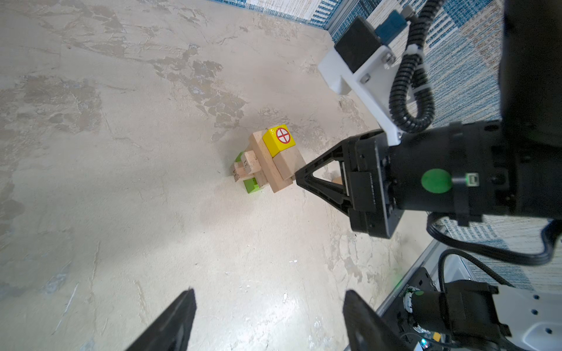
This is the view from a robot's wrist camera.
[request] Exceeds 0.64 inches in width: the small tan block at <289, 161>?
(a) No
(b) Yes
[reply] (b)
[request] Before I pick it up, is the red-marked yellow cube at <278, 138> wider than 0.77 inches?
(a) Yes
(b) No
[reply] (a)
